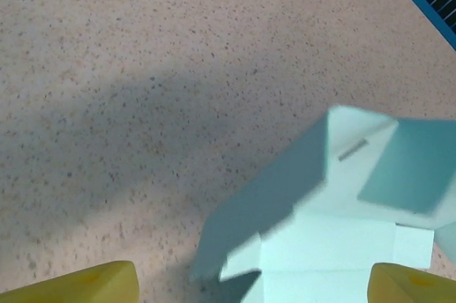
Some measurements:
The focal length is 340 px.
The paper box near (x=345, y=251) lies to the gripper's right.
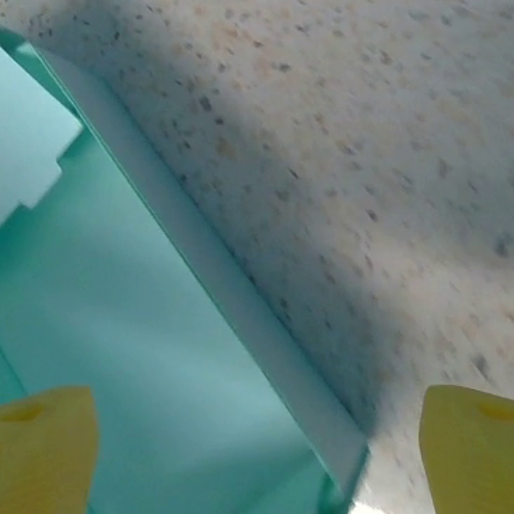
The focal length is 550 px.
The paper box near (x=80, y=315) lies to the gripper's left.
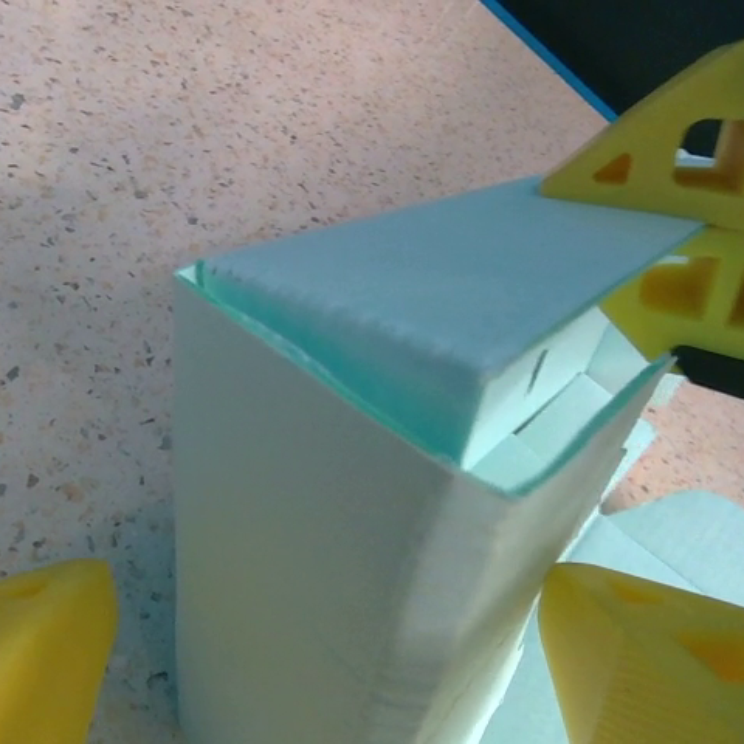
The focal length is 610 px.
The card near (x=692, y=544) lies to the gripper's right.
